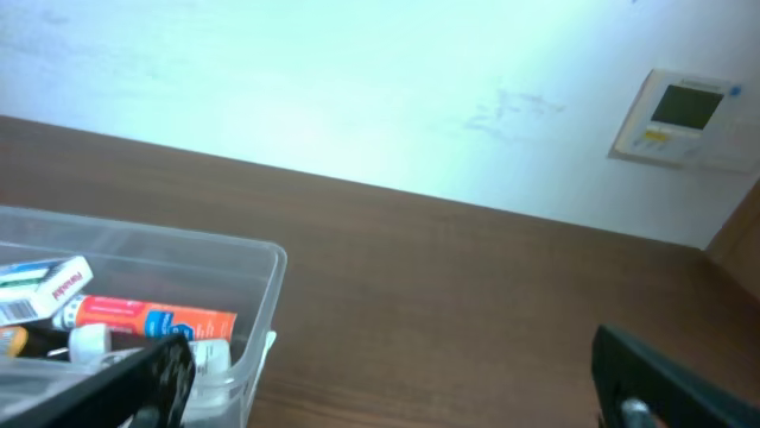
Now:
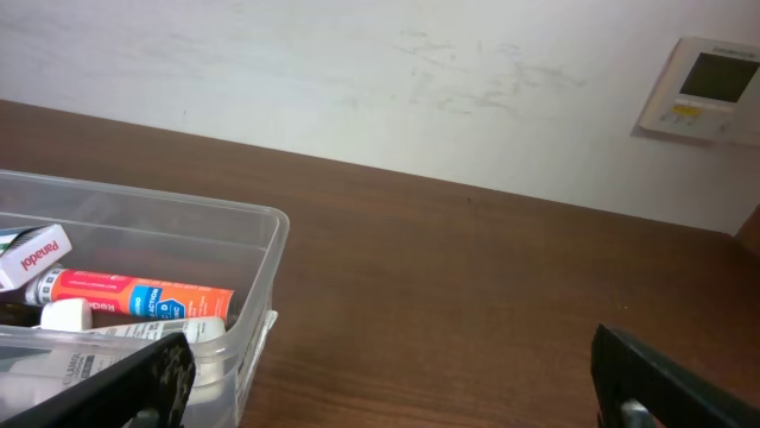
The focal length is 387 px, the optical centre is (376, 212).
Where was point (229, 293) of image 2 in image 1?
[233, 315]
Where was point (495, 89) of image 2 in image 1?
[481, 114]
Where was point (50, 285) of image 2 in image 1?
[74, 311]
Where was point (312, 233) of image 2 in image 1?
[308, 253]
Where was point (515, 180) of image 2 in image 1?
[500, 197]
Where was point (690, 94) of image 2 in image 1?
[660, 121]
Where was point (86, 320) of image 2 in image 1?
[107, 343]
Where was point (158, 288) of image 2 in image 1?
[170, 312]
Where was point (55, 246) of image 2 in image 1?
[79, 277]
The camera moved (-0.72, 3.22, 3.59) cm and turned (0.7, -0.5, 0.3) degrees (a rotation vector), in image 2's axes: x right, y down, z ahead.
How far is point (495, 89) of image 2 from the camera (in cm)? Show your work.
In image 1: (481, 114)
Lens distortion: small
Corrected for the turn = (481, 114) rotated by (-0.7, 0.5, -0.3) degrees = (484, 118)
Disparity in y = 118 - 89 = 29 px
Pixels from centre = 118 - 212 = -94 px
Depth = (focal length * move down - pixels from centre * move ahead) / disparity = (387 * 3.22 - (-94) * 3.59) / 29 = (1246.14 - (-337.46)) / 29 = 1583.6 / 29 = 54.6 cm
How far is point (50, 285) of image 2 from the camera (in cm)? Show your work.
In image 1: (74, 311)
Lens distortion: small
Corrected for the turn = (74, 311) rotated by (-0.7, 0.5, -0.3) degrees = (79, 317)
Disparity in y = 317 - 285 = 32 px
Pixels from centre = 317 - 212 = 105 px
Depth = (focal length * move down - pixels from centre * move ahead) / disparity = (387 * 3.22 - 105 * 3.59) / 32 = (1246.14 - 376.95) / 32 = 869.19 / 32 = 27.2 cm
